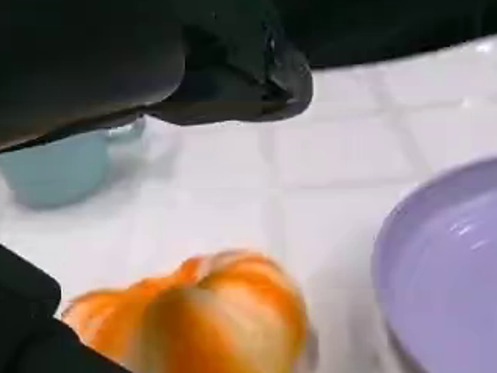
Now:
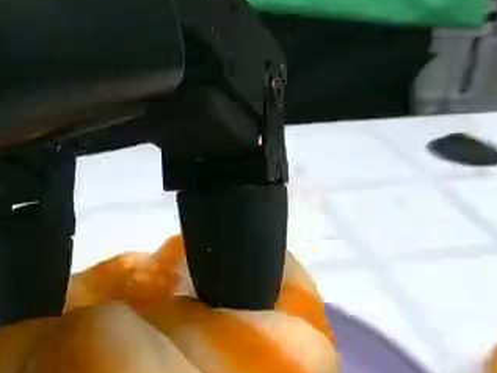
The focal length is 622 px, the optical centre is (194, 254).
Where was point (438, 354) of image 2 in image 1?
out of view
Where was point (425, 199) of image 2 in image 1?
out of view
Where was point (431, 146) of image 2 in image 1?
out of view
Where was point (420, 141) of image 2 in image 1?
out of view
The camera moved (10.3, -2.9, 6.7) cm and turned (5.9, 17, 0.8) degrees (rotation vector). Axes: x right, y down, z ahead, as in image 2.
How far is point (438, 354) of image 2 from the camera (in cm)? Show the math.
In image 1: out of view, so can't triangulate
Depth ≈ 28.5 cm
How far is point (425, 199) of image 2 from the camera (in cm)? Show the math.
In image 1: out of view, so can't triangulate
Depth ≈ 41.9 cm
